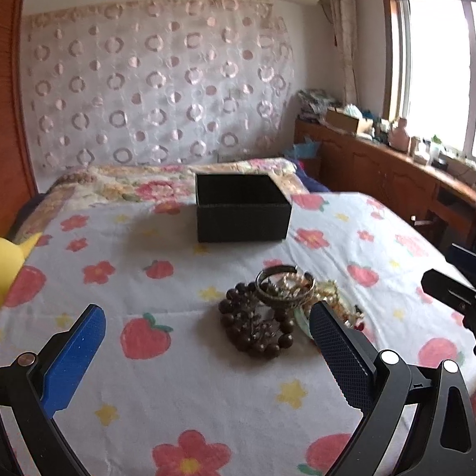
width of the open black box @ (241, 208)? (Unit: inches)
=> 4.9 in
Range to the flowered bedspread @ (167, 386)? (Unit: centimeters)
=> 17.7 cm
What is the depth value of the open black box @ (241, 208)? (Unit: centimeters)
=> 32.0 cm
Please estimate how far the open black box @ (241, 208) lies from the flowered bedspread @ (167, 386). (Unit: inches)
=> 8.8 in
